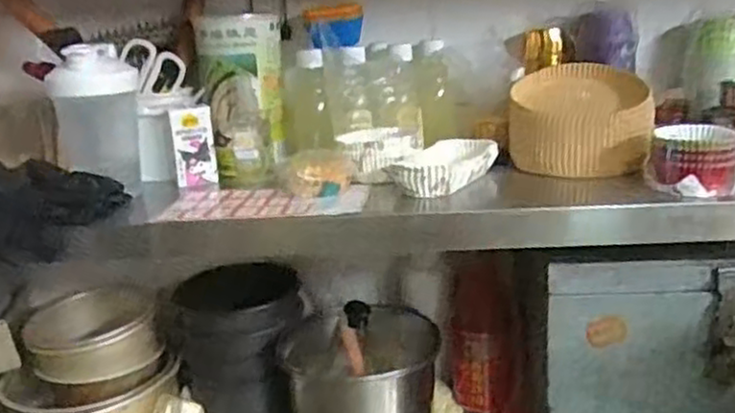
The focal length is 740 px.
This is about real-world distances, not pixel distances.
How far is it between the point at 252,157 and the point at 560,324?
38.6cm

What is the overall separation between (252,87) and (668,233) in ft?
1.53

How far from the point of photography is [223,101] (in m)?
0.84

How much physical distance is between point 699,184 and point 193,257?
2.172 ft

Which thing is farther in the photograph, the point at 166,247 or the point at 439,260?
the point at 166,247

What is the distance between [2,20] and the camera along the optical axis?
0.94 m

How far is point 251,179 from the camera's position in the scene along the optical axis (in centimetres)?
85.6

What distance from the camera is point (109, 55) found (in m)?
0.79

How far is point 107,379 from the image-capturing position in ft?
3.02

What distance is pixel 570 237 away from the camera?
73.3cm

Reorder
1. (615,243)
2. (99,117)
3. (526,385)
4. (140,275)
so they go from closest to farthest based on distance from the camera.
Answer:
(615,243) → (99,117) → (526,385) → (140,275)

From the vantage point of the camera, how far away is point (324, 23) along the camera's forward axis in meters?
0.83

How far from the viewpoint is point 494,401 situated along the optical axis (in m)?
0.89

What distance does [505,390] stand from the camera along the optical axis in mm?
889

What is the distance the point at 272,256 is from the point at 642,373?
0.51m

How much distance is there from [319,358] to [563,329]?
0.33 metres

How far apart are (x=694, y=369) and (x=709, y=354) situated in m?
0.02

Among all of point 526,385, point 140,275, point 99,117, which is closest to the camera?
point 99,117

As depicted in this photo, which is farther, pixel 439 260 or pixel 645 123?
pixel 439 260

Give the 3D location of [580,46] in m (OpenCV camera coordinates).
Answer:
(0.249, -0.186, 0.860)

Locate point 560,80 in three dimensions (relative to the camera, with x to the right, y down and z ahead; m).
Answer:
(0.219, -0.143, 0.837)

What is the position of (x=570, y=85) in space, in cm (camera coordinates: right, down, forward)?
(22.8, -13.5, 82.9)

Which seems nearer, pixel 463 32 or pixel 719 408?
pixel 719 408
